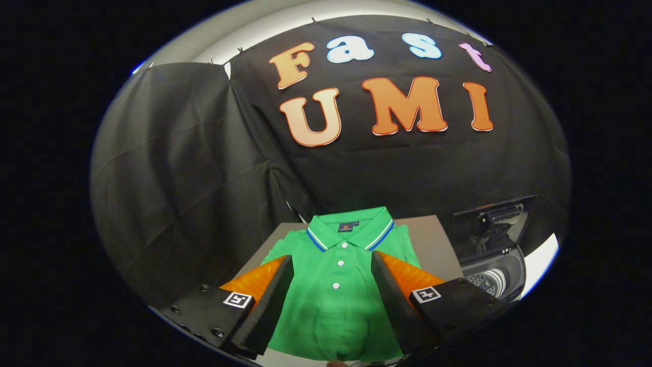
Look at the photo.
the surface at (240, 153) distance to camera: 0.824 metres
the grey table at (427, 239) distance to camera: 0.270 metres
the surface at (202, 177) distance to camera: 0.631 metres
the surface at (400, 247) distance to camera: 0.250 metres
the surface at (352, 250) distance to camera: 0.262 metres
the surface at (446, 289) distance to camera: 0.059 metres
